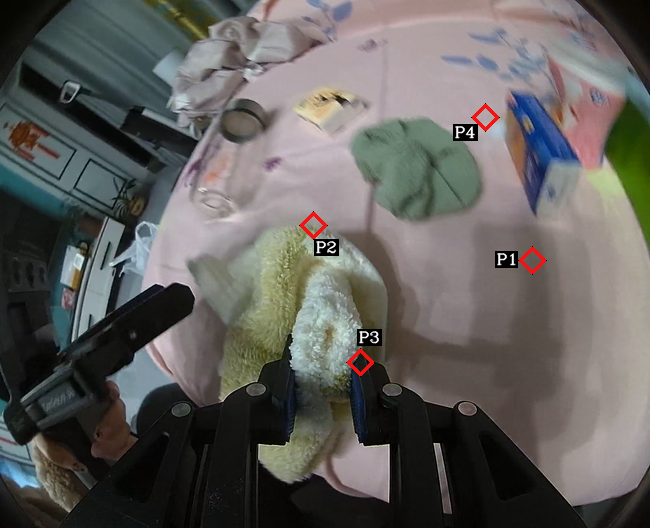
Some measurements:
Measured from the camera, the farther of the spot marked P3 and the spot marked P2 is the spot marked P2.
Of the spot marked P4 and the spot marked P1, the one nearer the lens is the spot marked P1.
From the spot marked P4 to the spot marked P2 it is 18 cm.
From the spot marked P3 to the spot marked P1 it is 12 cm.
